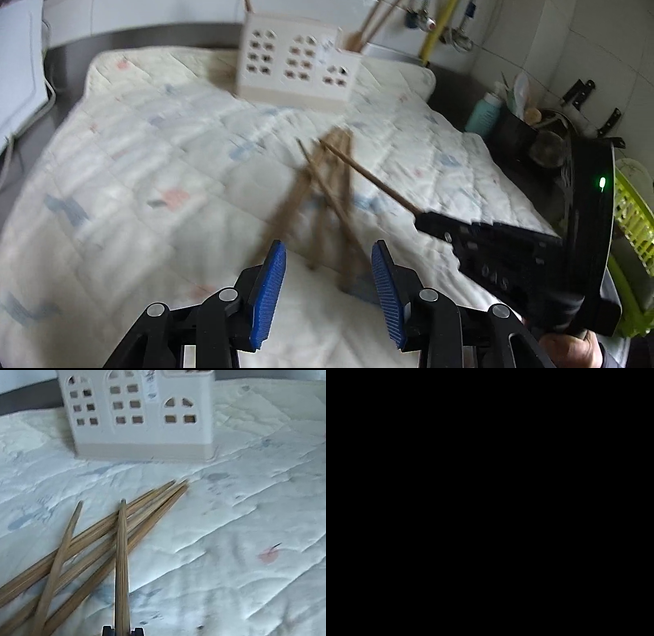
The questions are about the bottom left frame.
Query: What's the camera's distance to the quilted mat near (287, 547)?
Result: Approximately 8.0 inches.
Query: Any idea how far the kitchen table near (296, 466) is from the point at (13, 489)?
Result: Approximately 13.5 inches.
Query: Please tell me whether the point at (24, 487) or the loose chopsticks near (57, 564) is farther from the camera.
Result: The point at (24, 487).
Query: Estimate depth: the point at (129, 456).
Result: Approximately 14.5 inches.
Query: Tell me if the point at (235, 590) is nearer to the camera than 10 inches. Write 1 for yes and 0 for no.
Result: 1
